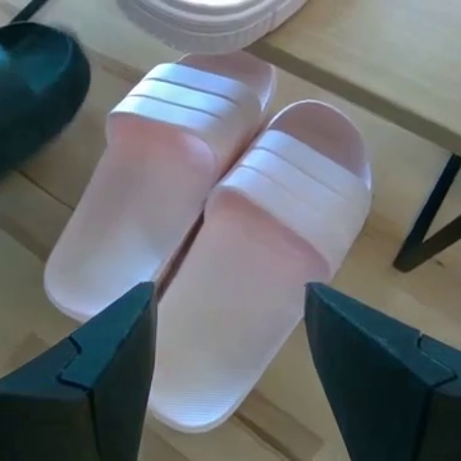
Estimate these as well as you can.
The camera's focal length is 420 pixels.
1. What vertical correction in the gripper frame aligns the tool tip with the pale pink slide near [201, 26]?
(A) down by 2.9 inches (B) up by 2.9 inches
B
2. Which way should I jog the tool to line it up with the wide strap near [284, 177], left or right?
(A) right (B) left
A
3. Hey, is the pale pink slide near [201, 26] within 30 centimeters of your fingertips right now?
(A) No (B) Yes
B
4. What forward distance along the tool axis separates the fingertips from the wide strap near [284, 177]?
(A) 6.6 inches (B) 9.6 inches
A
